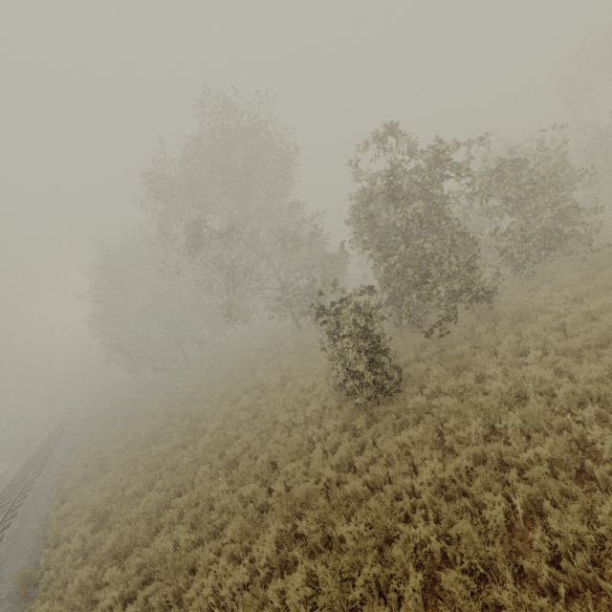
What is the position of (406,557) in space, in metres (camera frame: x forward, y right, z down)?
(4.65, 1.53, 3.82)

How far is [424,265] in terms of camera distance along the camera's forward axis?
11.0 metres

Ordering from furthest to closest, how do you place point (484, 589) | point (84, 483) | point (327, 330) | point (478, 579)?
point (84, 483) → point (327, 330) → point (478, 579) → point (484, 589)

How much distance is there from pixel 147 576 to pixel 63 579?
3.30 m

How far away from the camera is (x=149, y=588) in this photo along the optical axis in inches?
262

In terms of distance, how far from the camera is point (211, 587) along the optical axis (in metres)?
5.96

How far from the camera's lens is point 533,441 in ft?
19.3

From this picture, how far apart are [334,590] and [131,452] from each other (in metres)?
15.5

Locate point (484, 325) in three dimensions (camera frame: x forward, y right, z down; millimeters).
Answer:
(10969, 6393, 703)

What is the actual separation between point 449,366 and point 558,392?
2.95 meters

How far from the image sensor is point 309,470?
26.2 feet

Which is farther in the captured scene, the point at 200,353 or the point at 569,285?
the point at 200,353

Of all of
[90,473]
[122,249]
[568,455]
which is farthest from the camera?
[122,249]

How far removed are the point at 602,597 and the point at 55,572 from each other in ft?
43.2

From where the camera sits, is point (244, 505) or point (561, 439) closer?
point (561, 439)

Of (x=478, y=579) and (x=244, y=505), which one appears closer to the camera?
(x=478, y=579)

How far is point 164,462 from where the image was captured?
12430 mm

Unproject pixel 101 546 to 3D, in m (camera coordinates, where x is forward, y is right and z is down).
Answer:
(8.95, -5.97, 7.04)

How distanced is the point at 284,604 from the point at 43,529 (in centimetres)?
1246

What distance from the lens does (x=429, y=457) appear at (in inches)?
254
